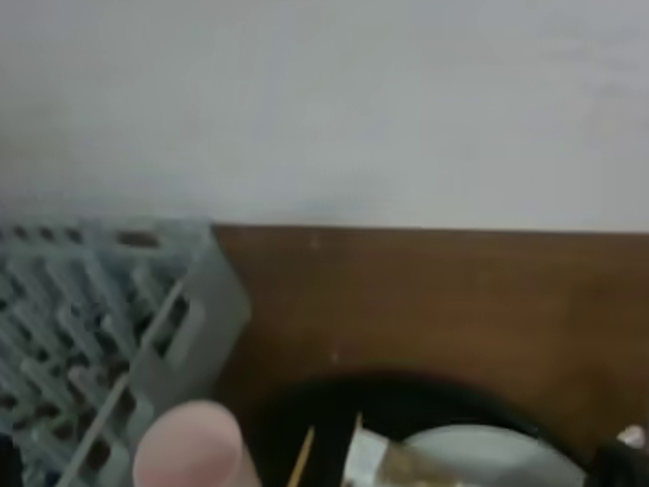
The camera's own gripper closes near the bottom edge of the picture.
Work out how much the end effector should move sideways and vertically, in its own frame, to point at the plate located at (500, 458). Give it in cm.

14.0 centimeters right, then 23.6 centimeters down

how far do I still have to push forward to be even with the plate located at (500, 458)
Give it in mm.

247 millimeters

